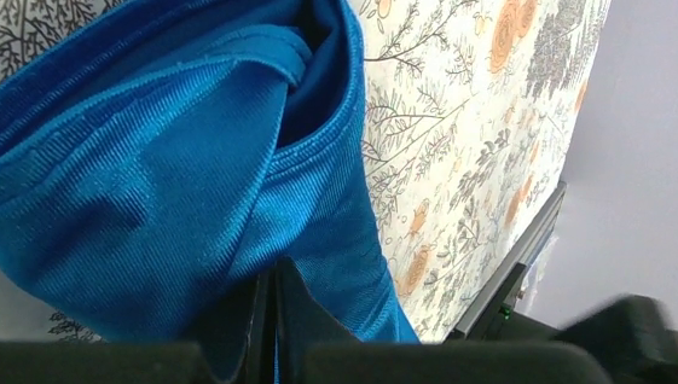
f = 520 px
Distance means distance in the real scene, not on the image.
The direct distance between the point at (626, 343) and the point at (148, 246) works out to 136 mm.
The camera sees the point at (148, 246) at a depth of 95 mm.
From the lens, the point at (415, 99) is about 224 mm away.
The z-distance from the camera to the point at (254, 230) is 114 mm.
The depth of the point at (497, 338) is 512 mm.
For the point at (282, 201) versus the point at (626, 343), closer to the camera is the point at (282, 201).
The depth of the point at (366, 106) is 189 mm.
